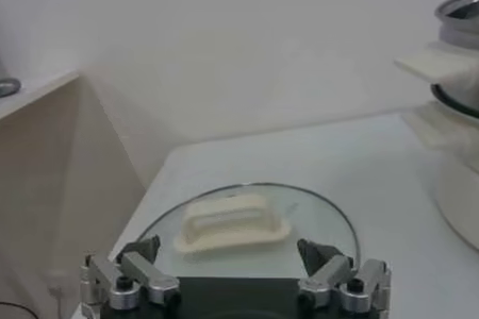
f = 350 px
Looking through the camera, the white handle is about 15.7 inches away.
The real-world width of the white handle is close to 2.2 inches.
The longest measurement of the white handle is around 4.7 inches.
